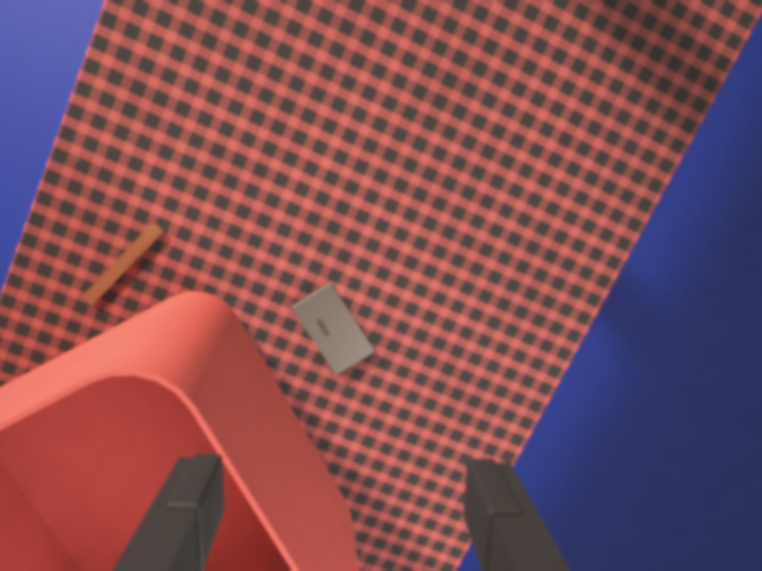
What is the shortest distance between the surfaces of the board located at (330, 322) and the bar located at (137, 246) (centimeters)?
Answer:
13.2 cm
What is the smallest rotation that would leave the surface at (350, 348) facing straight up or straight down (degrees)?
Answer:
0°
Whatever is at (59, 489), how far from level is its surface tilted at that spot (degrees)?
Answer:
0°
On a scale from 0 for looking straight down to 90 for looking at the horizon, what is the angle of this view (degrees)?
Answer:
14°
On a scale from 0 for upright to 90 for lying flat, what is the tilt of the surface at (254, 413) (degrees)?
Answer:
0°
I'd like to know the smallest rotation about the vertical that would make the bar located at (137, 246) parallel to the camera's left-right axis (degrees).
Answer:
44°
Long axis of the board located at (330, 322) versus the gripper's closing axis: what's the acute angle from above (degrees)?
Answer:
57°
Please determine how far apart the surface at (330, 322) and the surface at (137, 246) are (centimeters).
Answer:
18.6 cm
